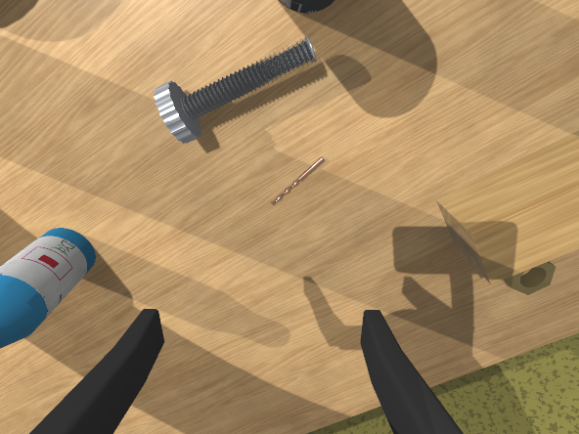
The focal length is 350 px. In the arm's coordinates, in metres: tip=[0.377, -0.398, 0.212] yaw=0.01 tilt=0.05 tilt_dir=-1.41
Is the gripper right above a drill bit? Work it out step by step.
Drill bit: at (299, 179)
Going straight down, the gripper lands at: (274, 180)
Gap right in the image: about 0.020 m
Gap up in the image: about 0.002 m
Image right, in the arm's axes = (cos(yaw), sin(yaw)) = (cos(0.01), sin(0.01)) = (1.000, 0.010)
Image up, in the arm's axes = (-sin(yaw), cos(yaw)) = (-0.010, 1.000)
Move = gap right * image right + gap up * image up = 0.020 * (1.000, 0.010) + 0.002 * (-0.010, 1.000) = (0.020, 0.002) m
New position = tip + move = (0.377, -0.398) + (0.020, 0.002) = (0.397, -0.396) m
Distance to move = sqrt(0.020^2 + 0.002^2) = 0.02010 m
Lined up (within 0.02 m)? 0.02010 >= 0.02, so no
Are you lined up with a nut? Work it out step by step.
Nut: at (532, 279)
Going straight down, the gripper lands at: (274, 180)
Gap right in the image: about 0.222 m
Gap up in the image: about -0.088 m
Image right, in the arm's axes = (cos(yaw), sin(yaw)) = (cos(0.01), sin(0.01)) = (1.000, 0.010)
Image up, in the arm's axes = (-sin(yaw), cos(yaw)) = (-0.010, 1.000)
Move = gap right * image right + gap up * image up = 0.222 * (1.000, 0.010) + (-0.088) * (-0.010, 1.000) = (0.223, -0.086) m
New position = tip + move = (0.377, -0.398) + (0.223, -0.086) = (0.600, -0.484) m
Distance to move = sqrt(0.223^2 + (-0.086)^2) = 0.239 m
Lined up (within 0.02 m)? 0.239 >= 0.02, so no
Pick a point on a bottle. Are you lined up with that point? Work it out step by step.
Bottle: at (24, 292)
Going straight down, the gripper lands at: (274, 180)
Gap right in the image: about -0.163 m
Gap up in the image: about -0.050 m
Image right, in the arm's axes = (cos(yaw), sin(yaw)) = (cos(0.01), sin(0.01)) = (1.000, 0.010)
Image up, in the arm's axes = (-sin(yaw), cos(yaw)) = (-0.010, 1.000)
Move = gap right * image right + gap up * image up = -0.163 * (1.000, 0.010) + (-0.050) * (-0.010, 1.000) = (-0.163, -0.052) m
New position = tip + move = (0.377, -0.398) + (-0.163, -0.052) = (0.214, -0.450) m
Distance to move = sqrt((-0.163)^2 + (-0.052)^2) = 0.171 m
Lined up (within 0.02 m)? 0.171 >= 0.02, so no
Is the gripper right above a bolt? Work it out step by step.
Bolt: at (224, 90)
Going straight down, the gripper lands at: (274, 180)
Gap right in the image: about -0.029 m
Gap up in the image: about 0.067 m
Image right, in the arm's axes = (cos(yaw), sin(yaw)) = (cos(0.01), sin(0.01)) = (1.000, 0.010)
Image up, in the arm's axes = (-sin(yaw), cos(yaw)) = (-0.010, 1.000)
Move = gap right * image right + gap up * image up = -0.029 * (1.000, 0.010) + 0.067 * (-0.010, 1.000) = (-0.030, 0.067) m
New position = tip + move = (0.377, -0.398) + (-0.030, 0.067) = (0.347, -0.331) m
Distance to move = sqrt((-0.030)^2 + 0.067^2) = 0.073 m
Lined up (within 0.02 m)? 0.073 >= 0.02, so no
